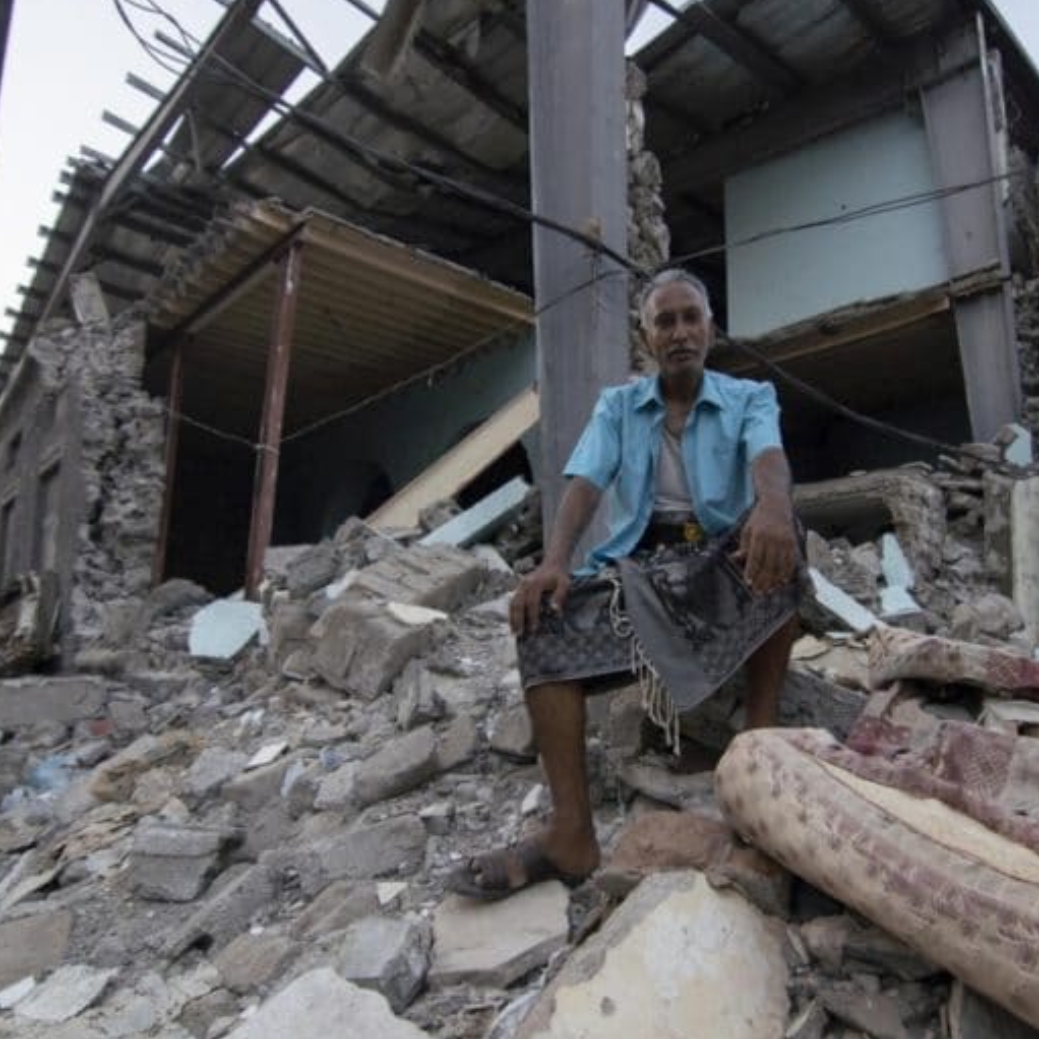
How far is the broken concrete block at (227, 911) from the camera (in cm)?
215.6
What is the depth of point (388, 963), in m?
1.662
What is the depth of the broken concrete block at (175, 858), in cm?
247.9
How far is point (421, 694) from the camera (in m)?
3.139
